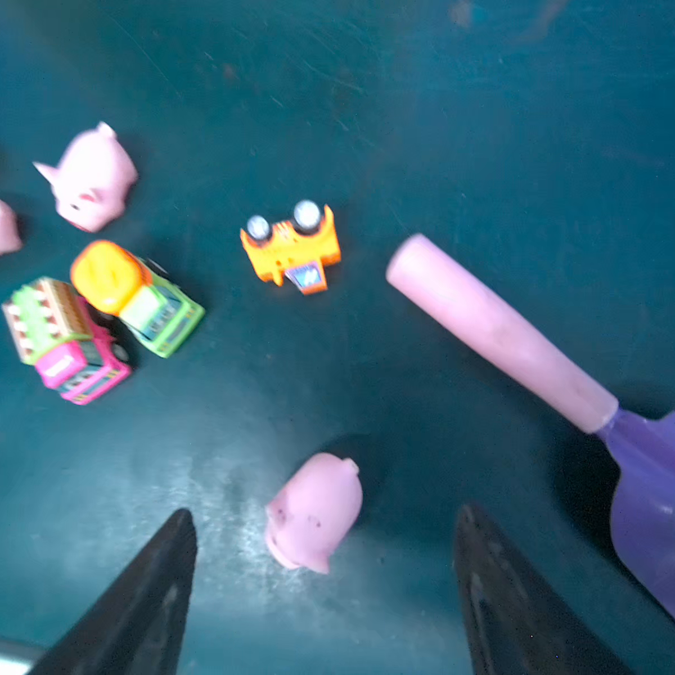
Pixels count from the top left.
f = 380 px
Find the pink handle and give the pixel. (497, 333)
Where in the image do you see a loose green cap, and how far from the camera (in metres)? Not in the image
